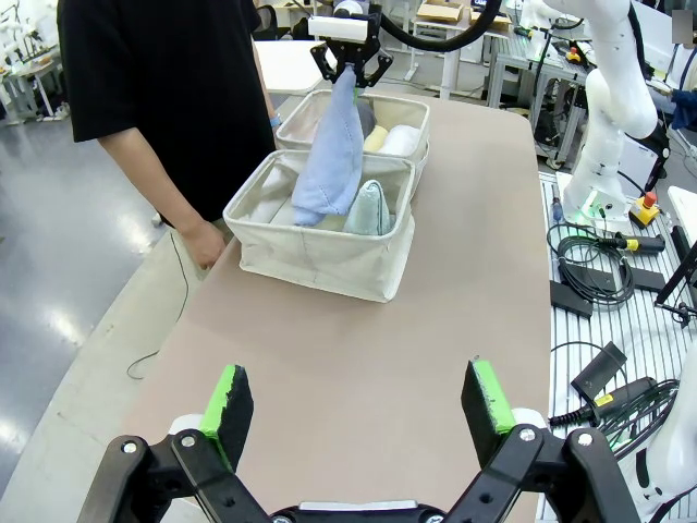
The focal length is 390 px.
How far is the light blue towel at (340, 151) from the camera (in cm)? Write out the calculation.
True size ≈ 7.8 cm
Opposite edges: (313, 141), (360, 159)
Size in pixels = sqrt((360 - 313)^2 + (159 - 141)^2) = 50 px
Depth = focal length * true size / size in pixels = 390 * 7.8 / 50 = 60.8 cm
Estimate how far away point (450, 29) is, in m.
2.045
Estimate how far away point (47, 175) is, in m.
2.656
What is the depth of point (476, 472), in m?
0.445
